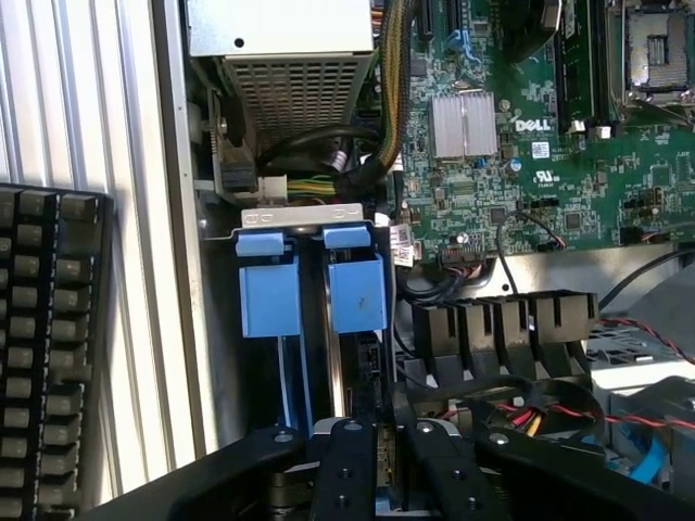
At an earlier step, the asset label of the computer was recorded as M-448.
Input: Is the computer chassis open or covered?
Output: The computer chassis is open, with its internal components exposed.
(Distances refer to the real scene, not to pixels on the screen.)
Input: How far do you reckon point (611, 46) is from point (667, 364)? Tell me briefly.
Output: That's roughly 22.8 cm.
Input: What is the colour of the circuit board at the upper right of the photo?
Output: The circuit board is green.
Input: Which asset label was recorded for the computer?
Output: M-448
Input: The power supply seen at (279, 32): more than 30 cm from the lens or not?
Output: no
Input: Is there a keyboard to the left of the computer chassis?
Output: Yes, a keyboard lies to the left of the chassis.
